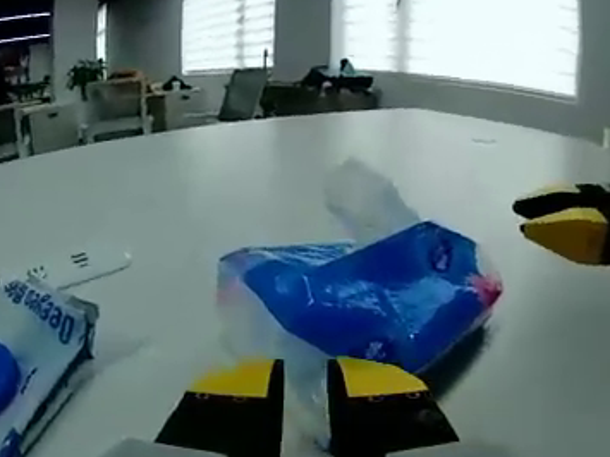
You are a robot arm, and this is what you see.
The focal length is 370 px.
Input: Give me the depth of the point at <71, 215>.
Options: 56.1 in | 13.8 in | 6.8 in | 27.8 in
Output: 13.8 in
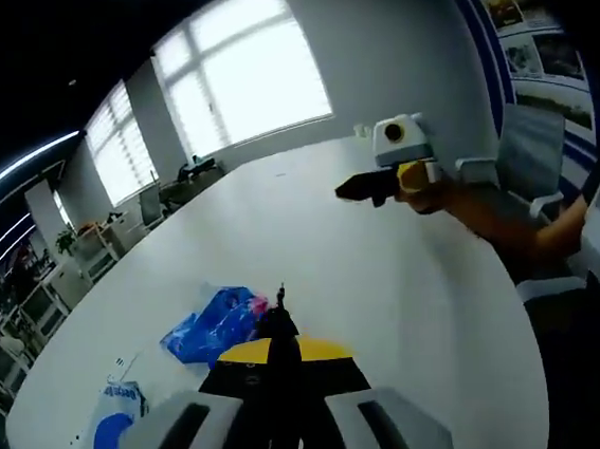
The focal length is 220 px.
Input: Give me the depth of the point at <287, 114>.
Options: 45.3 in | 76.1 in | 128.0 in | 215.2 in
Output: 76.1 in
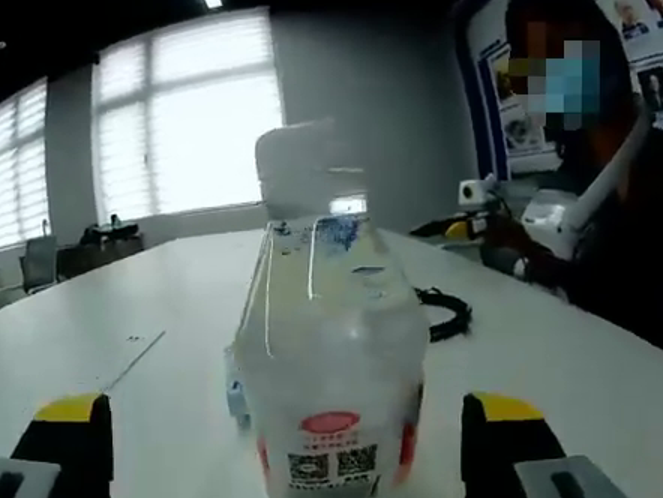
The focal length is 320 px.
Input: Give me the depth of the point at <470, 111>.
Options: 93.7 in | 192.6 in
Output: 93.7 in
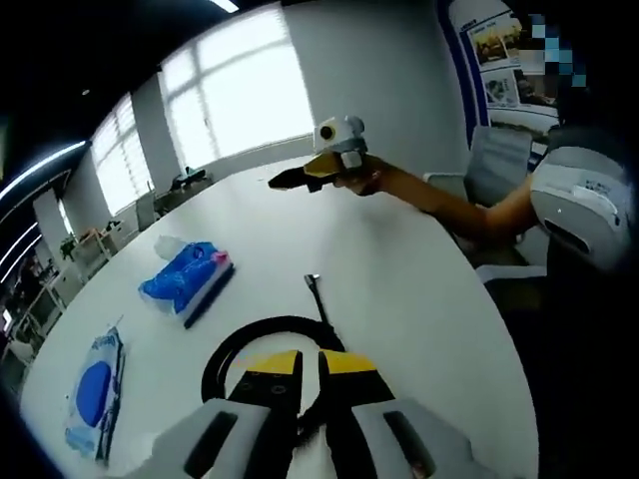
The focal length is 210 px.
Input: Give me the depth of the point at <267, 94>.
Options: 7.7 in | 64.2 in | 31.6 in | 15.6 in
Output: 64.2 in
